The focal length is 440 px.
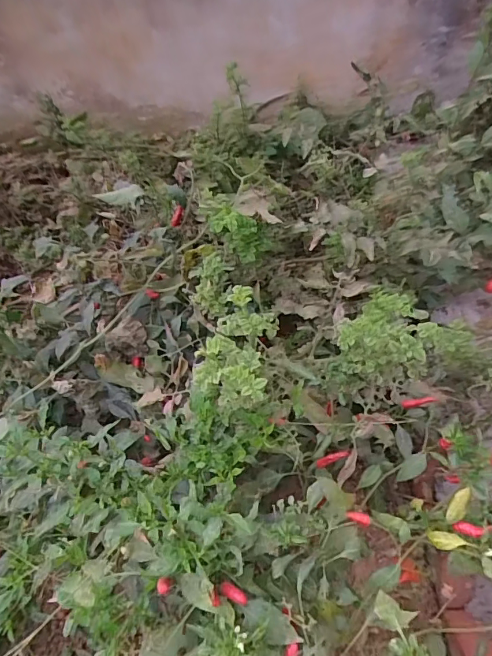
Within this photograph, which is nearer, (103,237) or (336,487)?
(336,487)

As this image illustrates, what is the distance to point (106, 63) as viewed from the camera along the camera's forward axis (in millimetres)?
1121

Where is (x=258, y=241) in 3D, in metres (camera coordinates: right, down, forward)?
(0.016, -0.110, 0.555)

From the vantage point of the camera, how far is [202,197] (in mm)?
605

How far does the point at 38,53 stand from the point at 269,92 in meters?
0.62

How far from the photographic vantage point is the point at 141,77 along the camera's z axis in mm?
1124

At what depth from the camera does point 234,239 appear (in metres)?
0.55

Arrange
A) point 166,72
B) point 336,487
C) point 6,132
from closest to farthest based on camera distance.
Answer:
1. point 336,487
2. point 166,72
3. point 6,132

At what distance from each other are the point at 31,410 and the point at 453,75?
1.25 meters

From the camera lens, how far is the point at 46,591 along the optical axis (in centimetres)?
39.7

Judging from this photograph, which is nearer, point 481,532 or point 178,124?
point 481,532

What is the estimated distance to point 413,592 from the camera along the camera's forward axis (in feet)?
2.29

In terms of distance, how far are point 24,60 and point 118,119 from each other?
29.1 centimetres

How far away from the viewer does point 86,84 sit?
3.912 feet

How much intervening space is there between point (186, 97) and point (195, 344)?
2.878ft

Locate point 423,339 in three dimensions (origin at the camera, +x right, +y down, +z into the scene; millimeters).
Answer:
(169, 11, 418)

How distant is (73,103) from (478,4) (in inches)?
39.35

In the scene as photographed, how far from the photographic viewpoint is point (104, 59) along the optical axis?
111.3cm

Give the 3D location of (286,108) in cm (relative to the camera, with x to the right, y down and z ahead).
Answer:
(10.0, -53.9, 108.1)

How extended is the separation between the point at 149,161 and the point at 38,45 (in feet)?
1.54

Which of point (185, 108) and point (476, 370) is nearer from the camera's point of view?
point (476, 370)

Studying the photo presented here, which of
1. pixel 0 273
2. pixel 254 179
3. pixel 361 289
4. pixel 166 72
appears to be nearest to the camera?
pixel 361 289

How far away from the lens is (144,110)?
1.20 m
